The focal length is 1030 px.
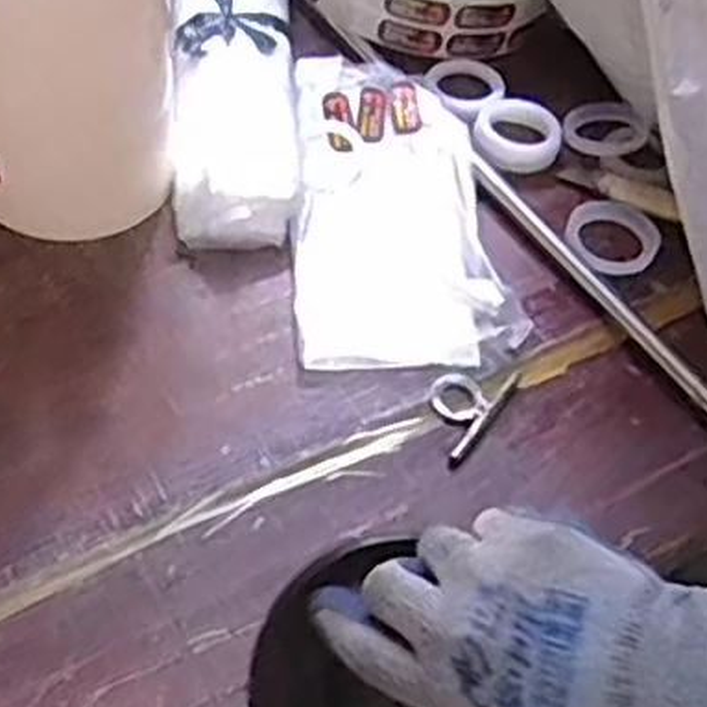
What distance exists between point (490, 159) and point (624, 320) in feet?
0.49

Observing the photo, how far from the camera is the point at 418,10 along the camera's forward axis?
0.74 metres

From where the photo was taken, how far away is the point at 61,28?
1.806 feet

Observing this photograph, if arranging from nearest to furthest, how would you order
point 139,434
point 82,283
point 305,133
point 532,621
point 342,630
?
point 532,621 < point 342,630 < point 139,434 < point 82,283 < point 305,133

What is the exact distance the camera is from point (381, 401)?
57.1 centimetres

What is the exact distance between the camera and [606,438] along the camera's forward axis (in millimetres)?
581

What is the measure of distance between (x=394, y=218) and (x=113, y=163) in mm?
179

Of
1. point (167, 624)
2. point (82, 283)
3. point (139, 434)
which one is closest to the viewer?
point (167, 624)

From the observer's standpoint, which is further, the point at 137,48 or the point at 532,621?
the point at 137,48

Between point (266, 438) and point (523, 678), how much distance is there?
0.745ft

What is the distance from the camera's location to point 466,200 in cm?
66.6

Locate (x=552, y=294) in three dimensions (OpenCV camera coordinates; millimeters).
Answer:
(121, -36, 645)

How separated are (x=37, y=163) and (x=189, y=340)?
0.14m

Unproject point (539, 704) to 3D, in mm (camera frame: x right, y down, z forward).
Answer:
(62, 118, 355)

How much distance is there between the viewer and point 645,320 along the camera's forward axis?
62.0 cm

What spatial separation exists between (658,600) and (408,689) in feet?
0.31

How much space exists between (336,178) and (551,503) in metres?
0.26

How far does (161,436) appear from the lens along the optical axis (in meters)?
0.54

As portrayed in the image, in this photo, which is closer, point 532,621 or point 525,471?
point 532,621

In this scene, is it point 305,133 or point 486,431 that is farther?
point 305,133

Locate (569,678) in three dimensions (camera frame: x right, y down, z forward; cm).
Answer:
(7.1, 10.8, 35.4)

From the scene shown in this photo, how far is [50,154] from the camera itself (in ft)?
1.94

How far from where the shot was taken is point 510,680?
1.170ft
